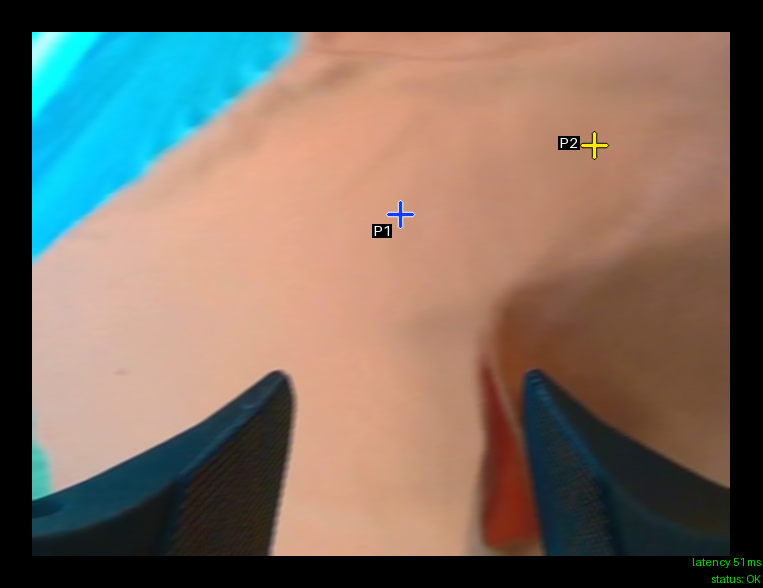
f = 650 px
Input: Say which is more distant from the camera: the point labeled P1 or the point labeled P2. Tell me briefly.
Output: The point labeled P1, by depth.
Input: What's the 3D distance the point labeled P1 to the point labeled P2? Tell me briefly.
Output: About 0.066m.
